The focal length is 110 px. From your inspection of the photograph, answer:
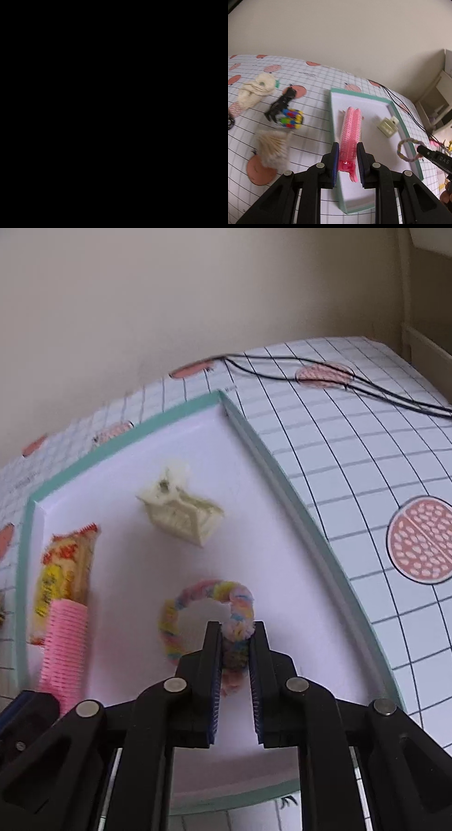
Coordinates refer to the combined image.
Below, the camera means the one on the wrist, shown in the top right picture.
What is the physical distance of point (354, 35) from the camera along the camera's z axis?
34.6cm

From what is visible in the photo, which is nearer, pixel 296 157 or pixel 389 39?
pixel 296 157

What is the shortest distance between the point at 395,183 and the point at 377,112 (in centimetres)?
28.8

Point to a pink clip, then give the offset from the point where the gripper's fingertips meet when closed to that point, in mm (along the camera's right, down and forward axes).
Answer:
[349, 136], offset (5, -14, 2)

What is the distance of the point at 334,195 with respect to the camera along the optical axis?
0.471 ft

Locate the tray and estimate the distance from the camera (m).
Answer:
(365, 96), 0.336 m

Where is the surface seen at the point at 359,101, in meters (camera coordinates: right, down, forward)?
(0.063, -0.034, 0.334)

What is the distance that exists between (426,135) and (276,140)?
0.543m

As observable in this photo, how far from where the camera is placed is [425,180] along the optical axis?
20.2 centimetres

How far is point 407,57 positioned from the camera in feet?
1.211

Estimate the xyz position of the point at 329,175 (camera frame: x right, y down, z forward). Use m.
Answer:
(-0.008, 0.047, 0.068)

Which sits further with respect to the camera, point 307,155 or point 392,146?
point 392,146

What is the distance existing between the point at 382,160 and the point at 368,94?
0.685ft

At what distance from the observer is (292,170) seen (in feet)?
0.506

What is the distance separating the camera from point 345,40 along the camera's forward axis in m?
0.362

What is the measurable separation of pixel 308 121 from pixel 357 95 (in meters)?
0.170

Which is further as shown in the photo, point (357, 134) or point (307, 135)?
point (307, 135)

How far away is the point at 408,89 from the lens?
1.632 feet

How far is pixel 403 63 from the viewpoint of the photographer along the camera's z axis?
39.5 cm
